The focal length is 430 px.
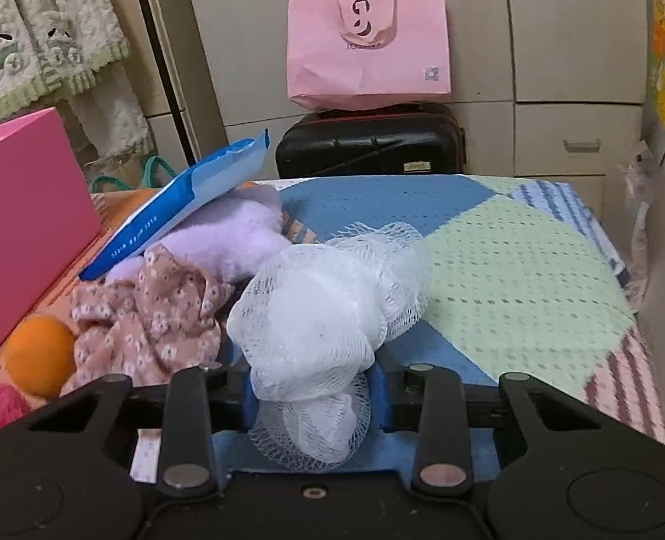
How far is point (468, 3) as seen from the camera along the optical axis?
757 millimetres

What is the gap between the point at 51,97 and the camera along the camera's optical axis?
84.8 centimetres

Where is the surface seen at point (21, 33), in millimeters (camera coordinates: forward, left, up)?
(708, 717, 546)

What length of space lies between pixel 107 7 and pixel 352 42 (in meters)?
0.677

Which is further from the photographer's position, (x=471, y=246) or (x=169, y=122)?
(x=169, y=122)

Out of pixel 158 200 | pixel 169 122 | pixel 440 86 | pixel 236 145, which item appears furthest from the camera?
pixel 169 122

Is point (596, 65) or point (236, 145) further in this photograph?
point (596, 65)

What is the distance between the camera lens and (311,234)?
26.9 centimetres

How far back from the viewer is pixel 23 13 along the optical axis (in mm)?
711

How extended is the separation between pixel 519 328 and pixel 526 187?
0.466 feet

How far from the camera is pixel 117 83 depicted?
105.6cm

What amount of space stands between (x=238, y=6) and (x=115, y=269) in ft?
2.854

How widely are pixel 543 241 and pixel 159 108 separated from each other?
121.4cm

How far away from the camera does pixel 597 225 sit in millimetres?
262

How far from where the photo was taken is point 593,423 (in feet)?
0.220

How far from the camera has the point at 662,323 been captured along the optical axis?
0.788m

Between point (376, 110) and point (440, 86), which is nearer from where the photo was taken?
point (440, 86)

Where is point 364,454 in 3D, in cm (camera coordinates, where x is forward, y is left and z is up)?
(14.4, -1.2, -6.5)

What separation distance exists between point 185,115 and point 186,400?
1.237 metres

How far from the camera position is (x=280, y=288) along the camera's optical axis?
0.125m

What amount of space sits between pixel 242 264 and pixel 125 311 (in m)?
0.059

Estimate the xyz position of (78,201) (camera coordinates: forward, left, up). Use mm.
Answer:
(298, 199, 53)

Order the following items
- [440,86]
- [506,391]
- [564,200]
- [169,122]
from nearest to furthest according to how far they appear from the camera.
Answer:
[506,391] < [564,200] < [440,86] < [169,122]
